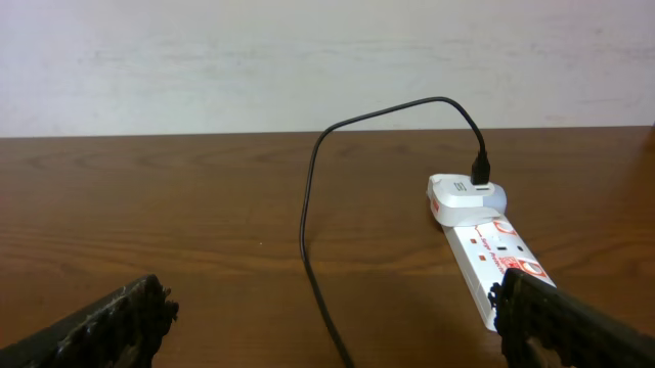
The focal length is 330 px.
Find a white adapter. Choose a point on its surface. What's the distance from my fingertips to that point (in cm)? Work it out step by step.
Where the fingertips would meet: pixel (323, 304), depth: about 9.5 cm
White adapter: pixel (467, 204), depth: about 31.9 cm
Ahead = object depth - fingertip depth = 31.9 - 9.5 = 22.4 cm
Right of the fingertips: about 13.8 cm
Down from the fingertips: about -1.3 cm
Distance = sqrt(ahead^2 + right^2 + down^2) = sqrt(22.4^2 + 13.8^2 + (-1.3)^2) = 26.3 cm
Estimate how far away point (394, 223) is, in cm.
37.9
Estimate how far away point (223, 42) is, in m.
0.540
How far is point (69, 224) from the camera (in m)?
0.411
